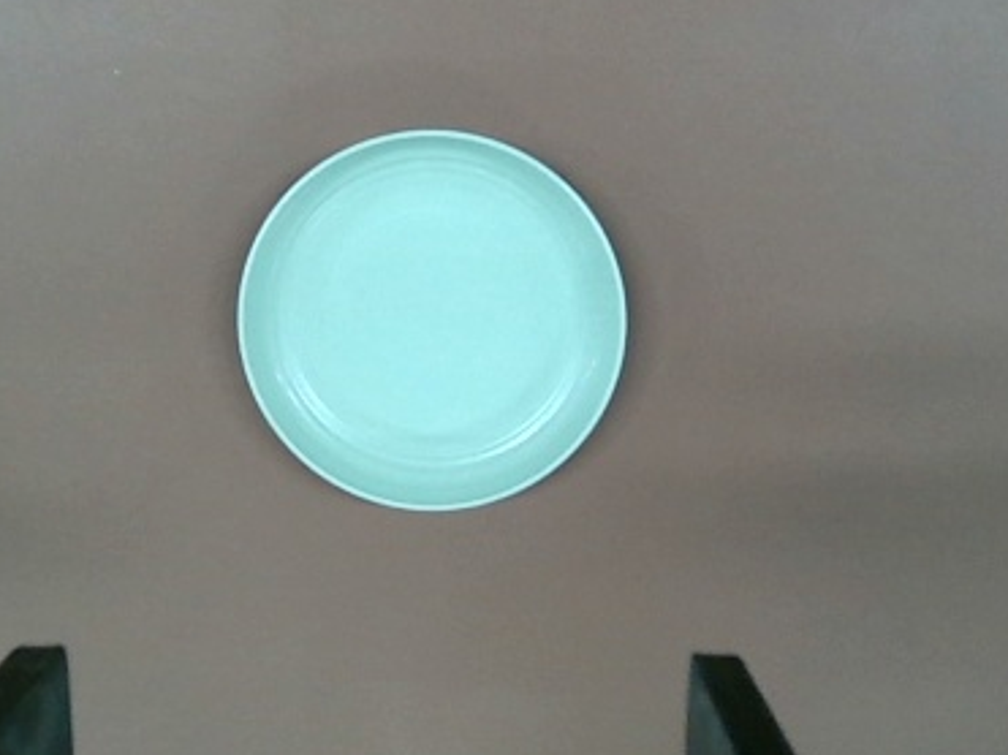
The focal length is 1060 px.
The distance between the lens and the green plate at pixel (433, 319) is 558 millimetres.
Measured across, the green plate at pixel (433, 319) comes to 200 millimetres.
